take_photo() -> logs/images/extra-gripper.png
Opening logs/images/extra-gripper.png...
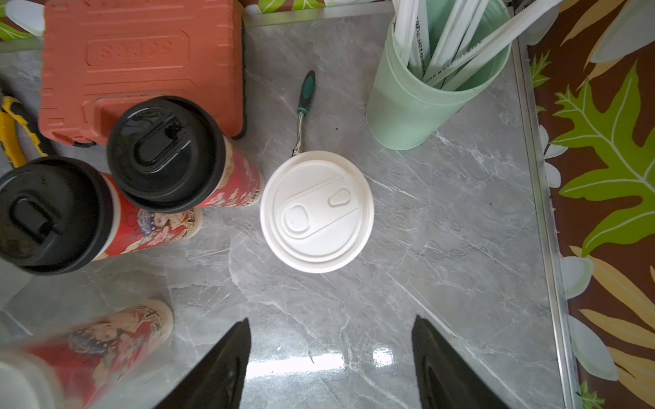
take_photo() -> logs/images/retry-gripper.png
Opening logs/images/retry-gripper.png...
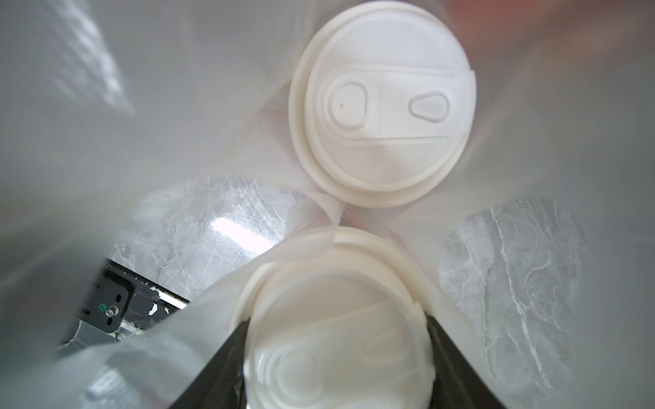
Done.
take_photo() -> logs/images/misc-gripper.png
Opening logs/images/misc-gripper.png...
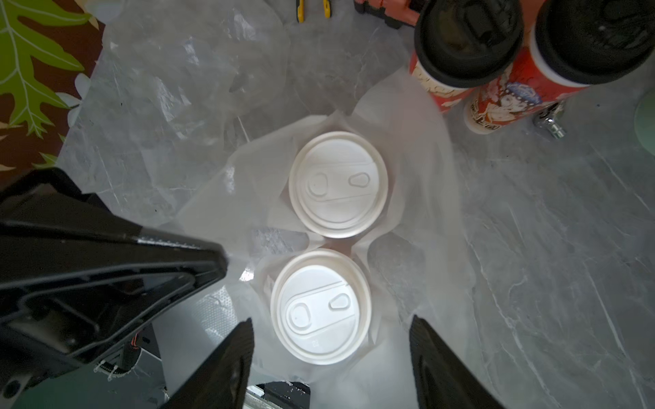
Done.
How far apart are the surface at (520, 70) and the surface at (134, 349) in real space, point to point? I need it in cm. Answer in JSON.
{"value_cm": 64.9}
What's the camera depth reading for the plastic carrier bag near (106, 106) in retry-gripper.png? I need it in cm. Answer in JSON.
{"value_cm": 28.1}
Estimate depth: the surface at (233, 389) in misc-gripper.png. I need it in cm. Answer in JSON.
{"value_cm": 8.5}
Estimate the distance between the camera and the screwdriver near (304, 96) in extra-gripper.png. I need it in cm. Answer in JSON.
{"value_cm": 33.9}
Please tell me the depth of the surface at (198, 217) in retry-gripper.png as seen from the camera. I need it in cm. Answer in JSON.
{"value_cm": 29.5}
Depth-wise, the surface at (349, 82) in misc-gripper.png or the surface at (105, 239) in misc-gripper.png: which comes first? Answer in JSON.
{"value": "surface at (105, 239) in misc-gripper.png"}
